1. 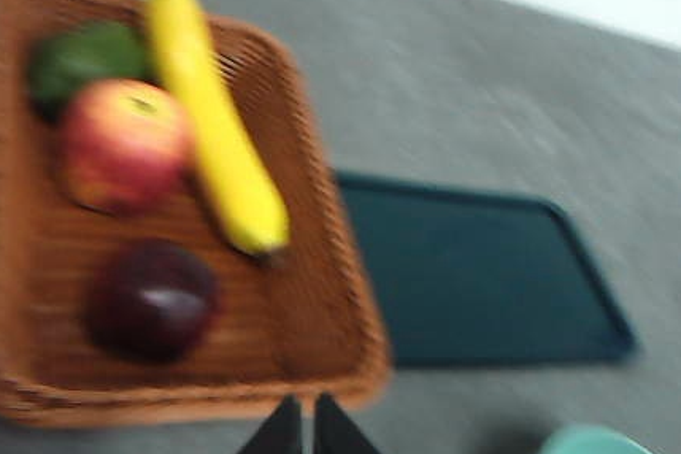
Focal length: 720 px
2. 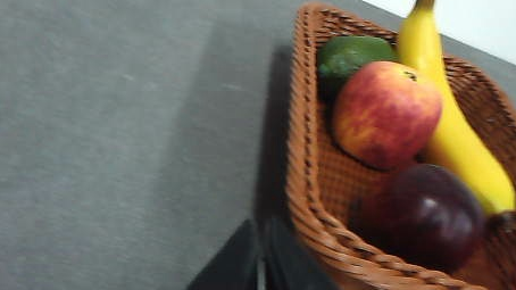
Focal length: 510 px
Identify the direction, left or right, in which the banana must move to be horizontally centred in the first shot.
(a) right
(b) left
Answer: a
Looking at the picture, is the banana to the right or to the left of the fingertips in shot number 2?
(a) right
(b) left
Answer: a
